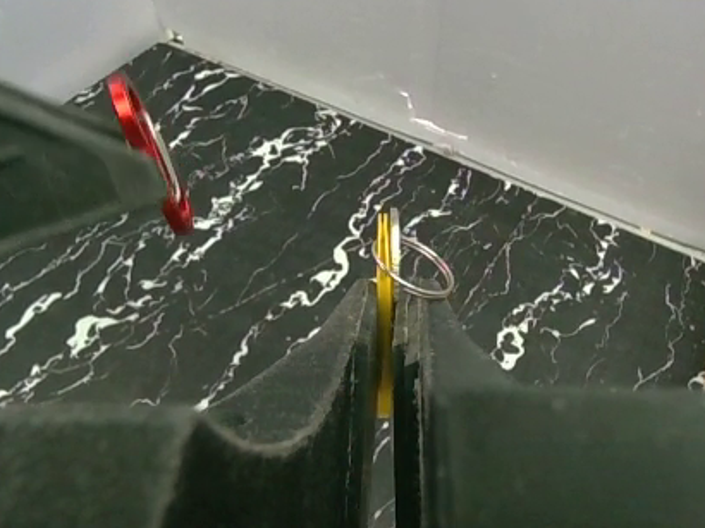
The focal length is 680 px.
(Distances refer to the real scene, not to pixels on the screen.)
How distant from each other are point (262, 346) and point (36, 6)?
463 mm

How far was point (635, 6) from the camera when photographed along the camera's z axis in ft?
1.705

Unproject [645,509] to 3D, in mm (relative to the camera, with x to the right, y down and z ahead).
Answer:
(13, 11, 30)

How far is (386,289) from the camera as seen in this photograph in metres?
0.130

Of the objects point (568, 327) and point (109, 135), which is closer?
point (109, 135)

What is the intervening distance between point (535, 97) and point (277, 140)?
0.276m

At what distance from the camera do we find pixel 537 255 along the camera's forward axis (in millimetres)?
614

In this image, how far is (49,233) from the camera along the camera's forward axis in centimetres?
18.0

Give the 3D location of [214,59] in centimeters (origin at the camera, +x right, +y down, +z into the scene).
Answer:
(-16.8, -25.0, 83.1)

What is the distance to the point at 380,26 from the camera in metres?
0.683

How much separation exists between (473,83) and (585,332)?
0.273 m

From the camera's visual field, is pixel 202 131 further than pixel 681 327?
Yes

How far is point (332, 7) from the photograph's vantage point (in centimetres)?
70.2

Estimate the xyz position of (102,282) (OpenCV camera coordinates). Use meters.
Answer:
(-0.215, 0.015, 0.616)

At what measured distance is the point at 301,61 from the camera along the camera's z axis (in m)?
0.779

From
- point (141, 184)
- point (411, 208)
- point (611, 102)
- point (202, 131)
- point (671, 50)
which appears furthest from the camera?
point (202, 131)

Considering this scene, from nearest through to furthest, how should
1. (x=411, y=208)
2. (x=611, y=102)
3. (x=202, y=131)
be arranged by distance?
(x=611, y=102) → (x=411, y=208) → (x=202, y=131)

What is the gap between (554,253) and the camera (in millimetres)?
614

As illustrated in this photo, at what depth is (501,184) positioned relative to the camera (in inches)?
26.52

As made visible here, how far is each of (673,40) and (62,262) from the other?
56.2 cm

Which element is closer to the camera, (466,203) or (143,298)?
(143,298)

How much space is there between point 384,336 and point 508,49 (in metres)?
0.551

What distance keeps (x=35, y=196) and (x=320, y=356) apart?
0.113m
